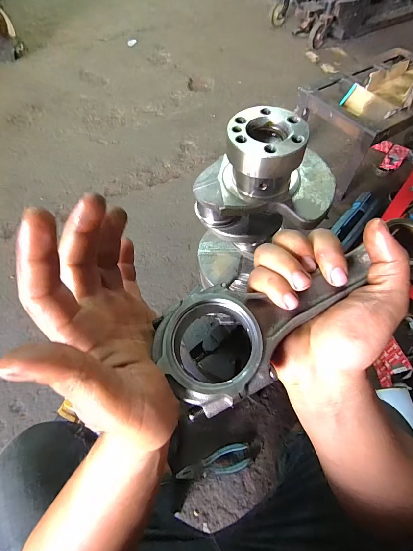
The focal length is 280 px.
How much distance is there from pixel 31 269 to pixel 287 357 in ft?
0.538

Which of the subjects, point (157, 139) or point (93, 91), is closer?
point (157, 139)

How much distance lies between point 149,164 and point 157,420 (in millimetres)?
1385

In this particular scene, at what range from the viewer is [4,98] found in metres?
1.744

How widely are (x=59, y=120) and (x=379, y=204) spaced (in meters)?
1.724

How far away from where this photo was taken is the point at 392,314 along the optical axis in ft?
0.568

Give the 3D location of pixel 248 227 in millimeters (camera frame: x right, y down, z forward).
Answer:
(53, -60, 351)

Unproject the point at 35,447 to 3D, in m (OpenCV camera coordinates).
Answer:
(-0.217, 0.218, 0.366)

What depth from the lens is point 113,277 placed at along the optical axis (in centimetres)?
21.0

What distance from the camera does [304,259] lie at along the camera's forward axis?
20.5cm

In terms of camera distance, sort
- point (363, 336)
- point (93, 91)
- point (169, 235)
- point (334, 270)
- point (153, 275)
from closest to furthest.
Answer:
1. point (363, 336)
2. point (334, 270)
3. point (153, 275)
4. point (169, 235)
5. point (93, 91)

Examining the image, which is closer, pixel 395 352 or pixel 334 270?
pixel 334 270

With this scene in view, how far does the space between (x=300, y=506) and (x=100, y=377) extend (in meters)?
0.386

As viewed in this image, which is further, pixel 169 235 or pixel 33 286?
pixel 169 235

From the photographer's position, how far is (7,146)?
1.491 m

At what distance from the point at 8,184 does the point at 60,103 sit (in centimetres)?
68.2

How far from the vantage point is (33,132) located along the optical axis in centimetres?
156.9

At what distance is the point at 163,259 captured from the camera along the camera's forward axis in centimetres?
109.2

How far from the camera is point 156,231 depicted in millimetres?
1160

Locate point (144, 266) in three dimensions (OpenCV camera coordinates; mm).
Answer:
(-230, -34, 1054)

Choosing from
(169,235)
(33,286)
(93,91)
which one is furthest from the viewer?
(93,91)

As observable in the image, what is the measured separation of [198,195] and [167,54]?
6.992ft

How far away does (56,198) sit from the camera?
1287 millimetres
